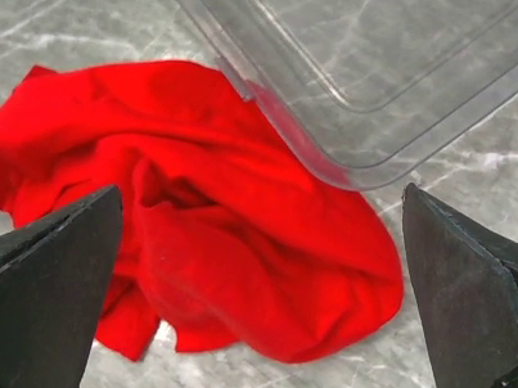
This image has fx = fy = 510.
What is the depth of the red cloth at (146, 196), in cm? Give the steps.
Actual span ≈ 27.5 cm
Opposite edges: (16, 88), (334, 351)
Apparent span = √((334 − 16)² + (351 − 88)²) = 413 px
Depth = focal length × actual span ÷ apparent span = 510 × 27.5 ÷ 413 = 34.0 cm
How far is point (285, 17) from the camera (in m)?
0.423
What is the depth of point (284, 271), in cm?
32.0
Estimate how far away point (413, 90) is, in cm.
39.2
